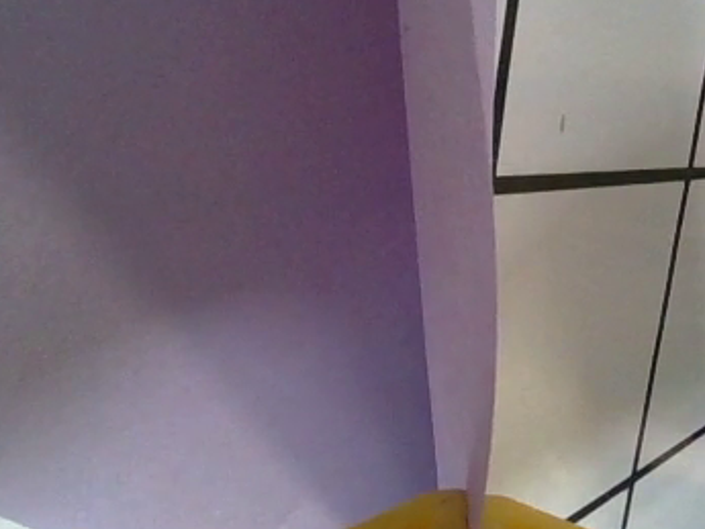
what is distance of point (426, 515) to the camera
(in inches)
It's 3.3 inches away.
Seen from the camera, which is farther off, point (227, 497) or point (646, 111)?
Point (646, 111) sits farther back.
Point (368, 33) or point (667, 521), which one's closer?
Point (368, 33), by the look of it.
